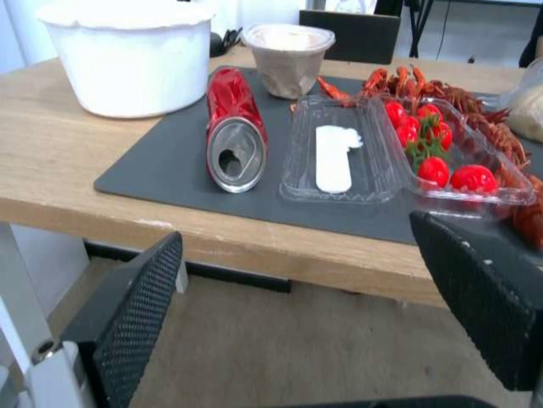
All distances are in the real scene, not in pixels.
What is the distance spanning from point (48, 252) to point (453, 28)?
290.7cm

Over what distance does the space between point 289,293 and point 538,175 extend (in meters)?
0.947

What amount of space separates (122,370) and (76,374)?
1.4 centimetres

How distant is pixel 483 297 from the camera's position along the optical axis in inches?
3.05

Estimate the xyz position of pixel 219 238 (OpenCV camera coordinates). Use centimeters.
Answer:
(-4.1, 2.0, 22.2)

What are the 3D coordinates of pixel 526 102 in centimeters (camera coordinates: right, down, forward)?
(34.6, -10.3, 36.7)

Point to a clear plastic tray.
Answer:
[339, 153]

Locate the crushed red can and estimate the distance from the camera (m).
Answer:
(235, 135), 0.244 m

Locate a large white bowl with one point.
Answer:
(127,53)

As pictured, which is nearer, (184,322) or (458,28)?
(184,322)

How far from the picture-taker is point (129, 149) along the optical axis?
1.042ft

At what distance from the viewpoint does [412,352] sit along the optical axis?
3.309ft

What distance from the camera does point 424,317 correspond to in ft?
3.664

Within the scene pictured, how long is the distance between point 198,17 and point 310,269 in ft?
0.949

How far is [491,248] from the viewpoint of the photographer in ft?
0.271

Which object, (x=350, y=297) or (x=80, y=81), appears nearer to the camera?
(x=80, y=81)

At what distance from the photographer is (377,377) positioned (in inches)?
37.05

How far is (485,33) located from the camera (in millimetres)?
2208

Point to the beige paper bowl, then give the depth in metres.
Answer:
(288, 59), 0.380 metres

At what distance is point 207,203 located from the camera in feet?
0.820

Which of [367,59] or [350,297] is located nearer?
[367,59]
